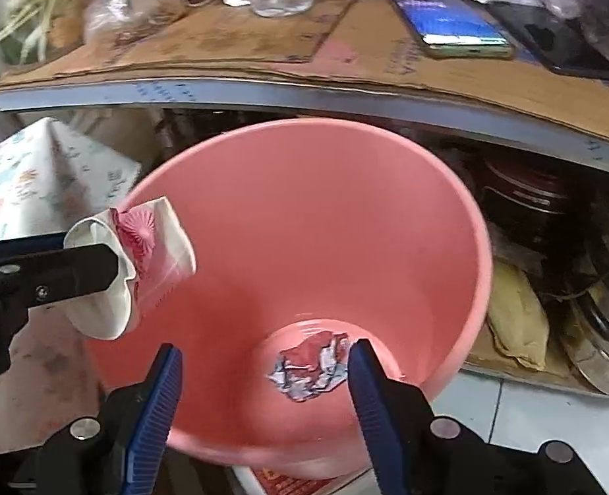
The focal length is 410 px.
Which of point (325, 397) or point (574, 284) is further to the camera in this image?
point (574, 284)

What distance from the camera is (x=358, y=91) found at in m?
0.28

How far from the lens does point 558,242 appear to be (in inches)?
19.82

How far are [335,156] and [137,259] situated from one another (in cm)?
15.8

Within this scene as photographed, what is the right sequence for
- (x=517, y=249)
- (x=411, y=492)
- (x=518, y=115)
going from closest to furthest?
(x=411, y=492) < (x=518, y=115) < (x=517, y=249)

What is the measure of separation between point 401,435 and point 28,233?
0.29 m

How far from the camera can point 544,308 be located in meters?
0.50

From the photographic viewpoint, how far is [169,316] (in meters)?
0.28

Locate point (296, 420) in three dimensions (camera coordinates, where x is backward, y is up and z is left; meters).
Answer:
(-0.344, -0.155, 0.005)

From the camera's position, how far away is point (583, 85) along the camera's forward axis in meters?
0.23

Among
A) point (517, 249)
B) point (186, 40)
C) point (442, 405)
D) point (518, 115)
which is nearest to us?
point (518, 115)

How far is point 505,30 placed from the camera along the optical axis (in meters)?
0.28

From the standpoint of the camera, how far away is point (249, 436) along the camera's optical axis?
33.2 cm

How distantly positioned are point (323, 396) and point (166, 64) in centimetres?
33.6

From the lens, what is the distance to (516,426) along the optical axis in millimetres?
547

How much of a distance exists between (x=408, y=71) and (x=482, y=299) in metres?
0.17

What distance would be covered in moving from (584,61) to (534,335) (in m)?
0.36

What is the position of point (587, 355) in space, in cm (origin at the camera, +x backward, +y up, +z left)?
(-43.7, -14.3, -38.7)

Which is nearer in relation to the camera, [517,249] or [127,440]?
[127,440]

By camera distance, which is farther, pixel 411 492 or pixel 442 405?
pixel 442 405

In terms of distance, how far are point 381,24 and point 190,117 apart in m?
0.47

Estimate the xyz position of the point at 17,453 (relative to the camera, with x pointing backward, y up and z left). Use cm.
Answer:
(-6.4, -4.6, 6.1)

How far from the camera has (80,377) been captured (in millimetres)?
205
